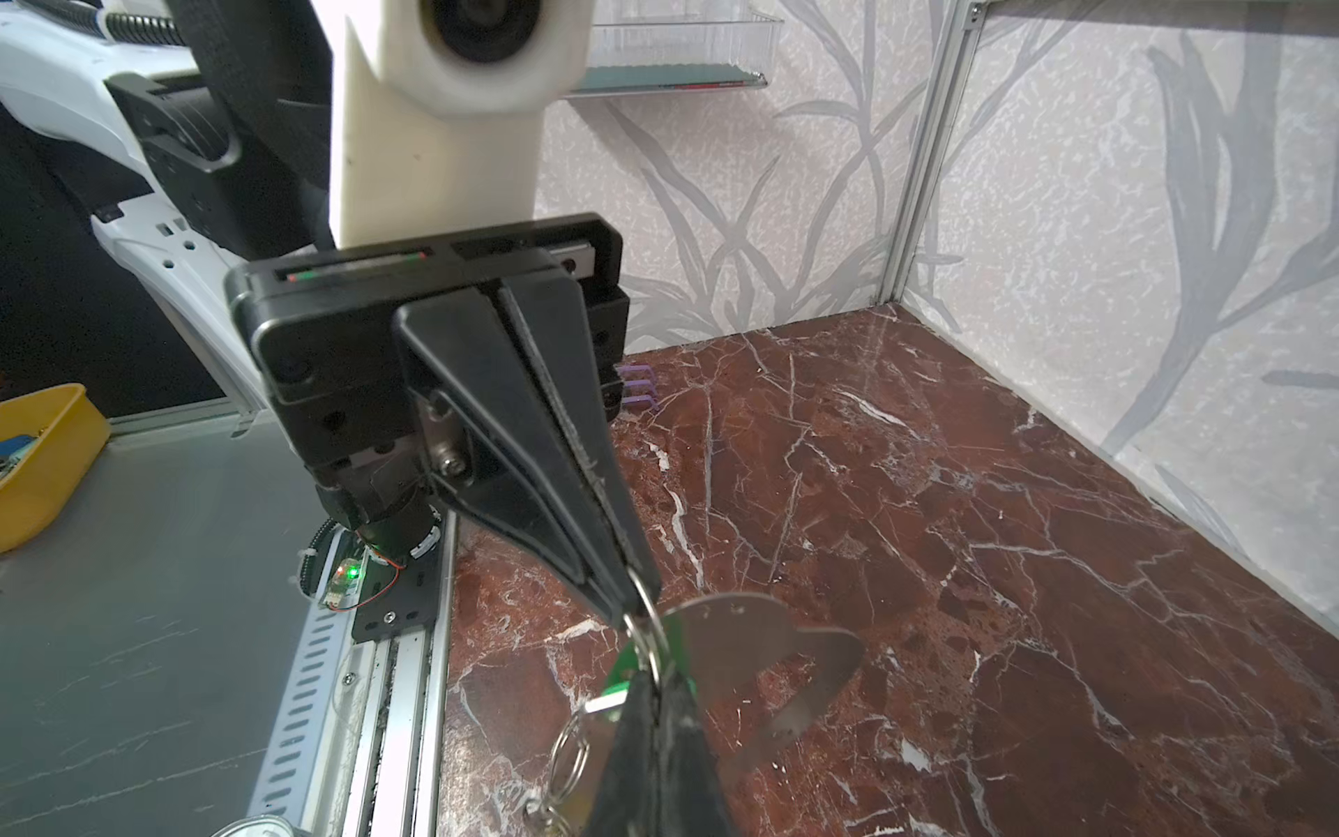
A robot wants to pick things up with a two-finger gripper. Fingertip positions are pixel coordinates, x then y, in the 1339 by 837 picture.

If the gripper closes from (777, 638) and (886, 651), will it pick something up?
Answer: Yes

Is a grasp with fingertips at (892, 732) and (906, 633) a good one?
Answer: No

